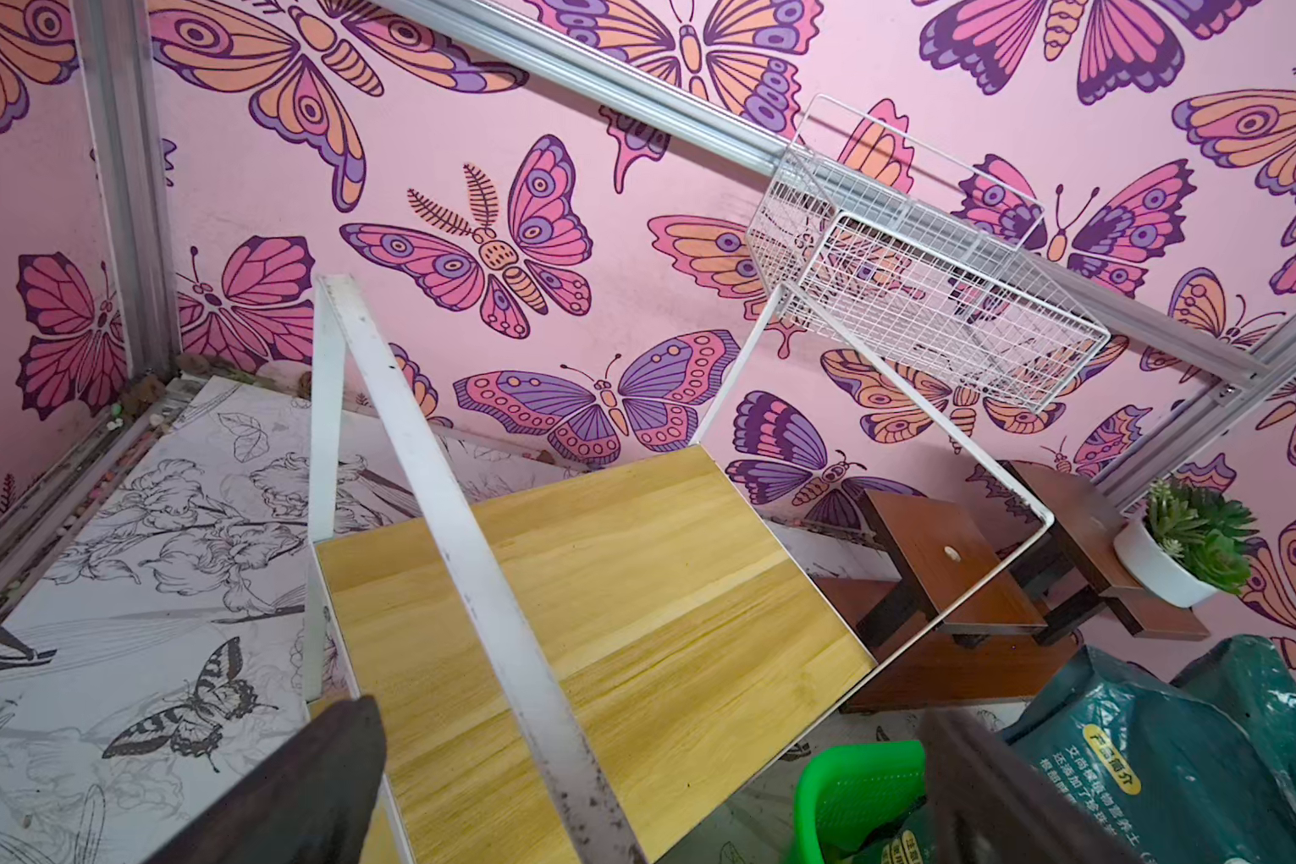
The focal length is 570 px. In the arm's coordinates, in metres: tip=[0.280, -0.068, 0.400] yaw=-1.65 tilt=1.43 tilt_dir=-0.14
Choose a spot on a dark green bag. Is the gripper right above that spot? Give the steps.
Dark green bag: at (1199, 770)
Spot straight below the gripper: (595, 811)
Offset right in the image ≈ 0.306 m
Offset up in the image ≈ 0.075 m
Image right, in the arm's axes = (cos(yaw), sin(yaw)) = (cos(-1.65), sin(-1.65)) = (-0.079, -0.997)
Image up, in the arm's axes = (-sin(yaw), cos(yaw)) = (0.997, -0.079)
Move = offset right * image right + offset up * image up = 0.306 * (-0.079, -0.997) + 0.075 * (0.997, -0.079) = (0.051, -0.311) m
Goal = tip + move = (0.280, -0.068) + (0.051, -0.311) = (0.331, -0.379) m
Distance to move = sqrt(0.051^2 + (-0.311)^2) = 0.315 m
Lined up (within 0.02 m)? 0.315 >= 0.02, so no
